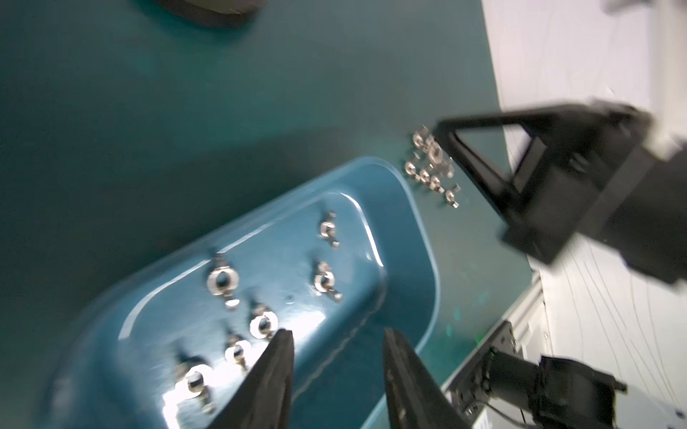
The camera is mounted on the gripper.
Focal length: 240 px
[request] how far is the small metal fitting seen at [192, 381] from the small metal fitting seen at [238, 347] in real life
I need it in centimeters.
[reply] They're about 3 centimeters apart.
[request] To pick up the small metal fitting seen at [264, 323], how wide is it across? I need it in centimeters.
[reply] About 2 centimeters across.
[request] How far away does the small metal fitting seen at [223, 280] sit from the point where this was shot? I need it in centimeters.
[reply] Its depth is about 18 centimeters.
